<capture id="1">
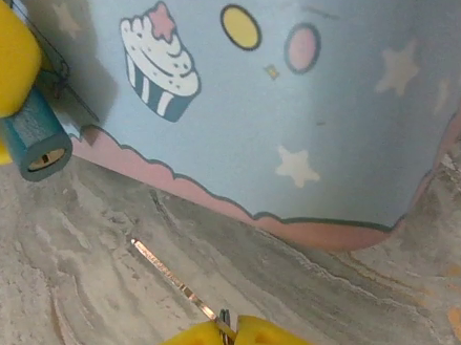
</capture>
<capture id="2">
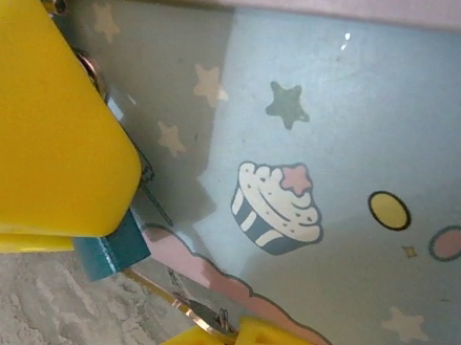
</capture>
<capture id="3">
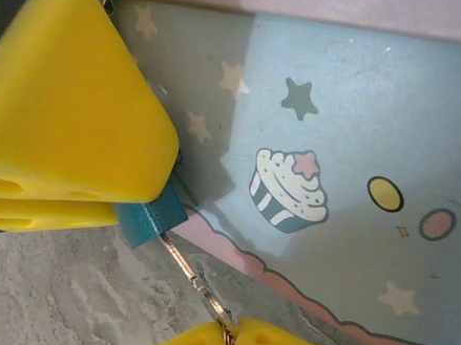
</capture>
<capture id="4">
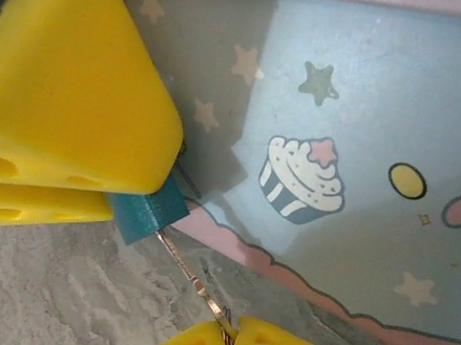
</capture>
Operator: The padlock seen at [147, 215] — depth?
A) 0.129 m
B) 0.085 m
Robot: B
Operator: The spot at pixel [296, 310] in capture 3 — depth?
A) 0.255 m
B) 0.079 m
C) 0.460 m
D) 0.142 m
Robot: D
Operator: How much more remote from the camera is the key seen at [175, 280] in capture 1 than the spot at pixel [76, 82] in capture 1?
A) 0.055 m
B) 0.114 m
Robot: A
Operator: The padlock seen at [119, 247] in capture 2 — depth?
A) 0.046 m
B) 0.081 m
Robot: B
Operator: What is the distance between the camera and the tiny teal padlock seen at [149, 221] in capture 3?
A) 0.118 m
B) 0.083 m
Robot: B
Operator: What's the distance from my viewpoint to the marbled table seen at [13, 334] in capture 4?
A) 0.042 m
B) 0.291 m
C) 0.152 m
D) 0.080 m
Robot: C
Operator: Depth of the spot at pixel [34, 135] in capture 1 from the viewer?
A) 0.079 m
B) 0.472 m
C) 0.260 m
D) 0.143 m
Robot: A
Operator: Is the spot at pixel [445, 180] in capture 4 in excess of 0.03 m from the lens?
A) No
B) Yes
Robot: B
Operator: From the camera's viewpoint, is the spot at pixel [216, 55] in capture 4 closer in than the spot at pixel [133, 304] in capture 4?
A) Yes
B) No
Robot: A
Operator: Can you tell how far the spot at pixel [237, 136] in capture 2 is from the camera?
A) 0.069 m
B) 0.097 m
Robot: A
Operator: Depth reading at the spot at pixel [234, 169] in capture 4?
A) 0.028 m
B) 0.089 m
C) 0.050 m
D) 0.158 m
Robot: B
